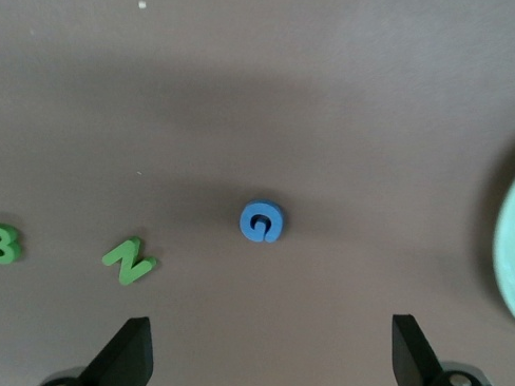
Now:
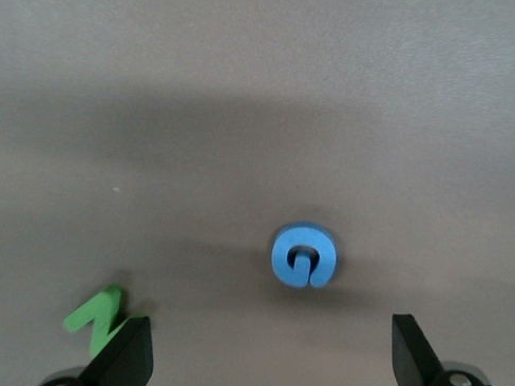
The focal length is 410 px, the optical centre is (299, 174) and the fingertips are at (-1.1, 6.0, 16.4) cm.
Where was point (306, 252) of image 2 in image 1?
[263, 219]
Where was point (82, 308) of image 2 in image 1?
[114, 251]
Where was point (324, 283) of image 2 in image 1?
[274, 239]
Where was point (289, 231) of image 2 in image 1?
[251, 205]
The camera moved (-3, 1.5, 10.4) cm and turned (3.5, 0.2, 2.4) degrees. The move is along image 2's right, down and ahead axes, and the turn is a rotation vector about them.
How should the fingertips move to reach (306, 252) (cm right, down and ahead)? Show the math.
In image 1: (263, 219)
Lens distortion: small
With the camera's turn undone = (263, 219) rotated by (-3.5, -0.2, -2.4) degrees = (264, 246)
Parallax in x = 264 - 306 = -42 px
Pixels from centre = 264 - 299 = -35 px
Depth = (focal length × move right - pixels from centre × move ahead) / parallax = (410 × (-3) - (-35) × 10.4) / (-42) = (-1230 - (-364)) / (-42) = -866 / (-42) = 20.6 cm
Right of the camera = (x - centre x) × depth / focal length = (306 - 299) × 20.6 / 410 = 0.4 cm
Down from the camera = (y - centre y) × depth / focal length = (252 - 174) × 20.6 / 410 = 3.9 cm
Offset = (right, down, depth) - fingertips = (0.4, 3.9, 20.6) - (-1.1, 6.0, 16.4) = (1.5, -2.1, 4.2) cm
If I closed now, would that point be between the fingertips? no
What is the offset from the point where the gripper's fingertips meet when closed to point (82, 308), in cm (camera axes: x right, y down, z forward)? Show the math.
In image 1: (114, 251)
Lens distortion: small
With the camera's turn undone = (114, 251) rotated by (-3.5, -0.2, -2.4) degrees = (114, 285)
Parallax in x = 114 - 82 = 32 px
Pixels from centre = 114 - 299 = -185 px
Depth = (focal length × move right - pixels from centre × move ahead) / parallax = (410 × (-3) - (-185) × 10.4) / 32 = (-1230 - (-1924)) / 32 = 694 / 32 = 21.7 cm
Right of the camera = (x - centre x) × depth / focal length = (82 - 299) × 21.7 / 410 = -11.5 cm
Down from the camera = (y - centre y) × depth / focal length = (308 - 174) × 21.7 / 410 = 7.1 cm
Offset = (right, down, depth) - fingertips = (-11.5, 7.1, 21.7) - (-1.1, 6.0, 16.4) = (-10.4, 1.1, 5.3) cm
If I closed now, would that point be between the fingertips? no
